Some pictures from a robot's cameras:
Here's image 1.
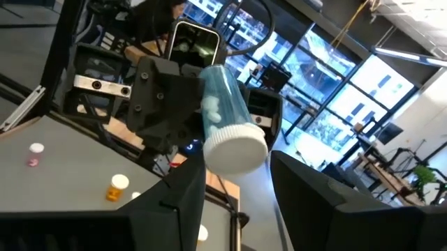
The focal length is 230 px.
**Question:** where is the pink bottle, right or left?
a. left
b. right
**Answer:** a

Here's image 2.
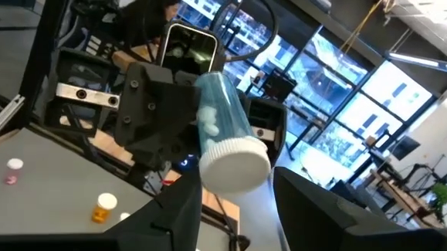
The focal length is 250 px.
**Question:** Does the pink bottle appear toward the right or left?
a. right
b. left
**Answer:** b

